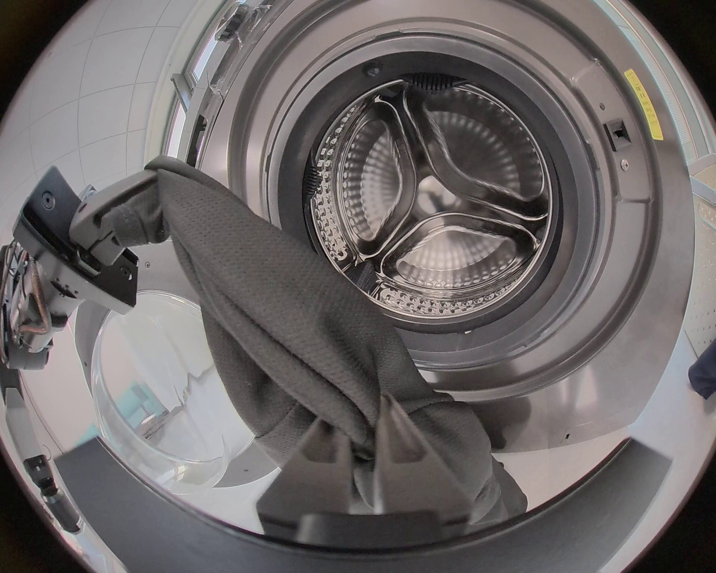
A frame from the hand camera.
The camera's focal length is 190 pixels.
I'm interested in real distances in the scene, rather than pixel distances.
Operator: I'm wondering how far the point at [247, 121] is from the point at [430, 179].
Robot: About 340 mm.
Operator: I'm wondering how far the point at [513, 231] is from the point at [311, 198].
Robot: About 400 mm.
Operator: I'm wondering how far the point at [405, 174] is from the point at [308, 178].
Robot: About 241 mm.
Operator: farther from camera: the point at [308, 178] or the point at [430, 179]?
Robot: The point at [430, 179].
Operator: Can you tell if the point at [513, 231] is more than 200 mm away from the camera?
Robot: Yes.
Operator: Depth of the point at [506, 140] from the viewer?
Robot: About 257 mm.
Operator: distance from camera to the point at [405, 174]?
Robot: About 372 mm.
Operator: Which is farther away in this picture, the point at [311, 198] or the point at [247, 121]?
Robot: The point at [311, 198].
